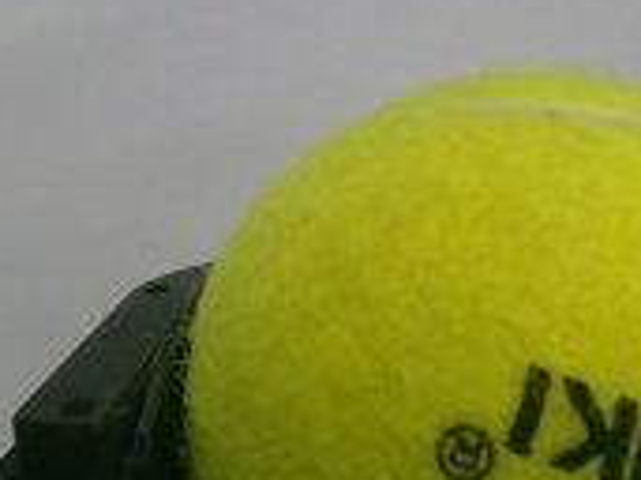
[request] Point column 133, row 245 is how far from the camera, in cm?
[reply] 19.7 cm
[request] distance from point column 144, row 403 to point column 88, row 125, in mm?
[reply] 147 mm
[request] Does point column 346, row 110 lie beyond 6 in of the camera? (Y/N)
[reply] Y
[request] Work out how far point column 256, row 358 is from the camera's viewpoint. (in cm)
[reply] 5.4 cm
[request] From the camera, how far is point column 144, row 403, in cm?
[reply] 7.6 cm
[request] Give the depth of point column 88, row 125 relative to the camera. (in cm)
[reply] 21.1 cm
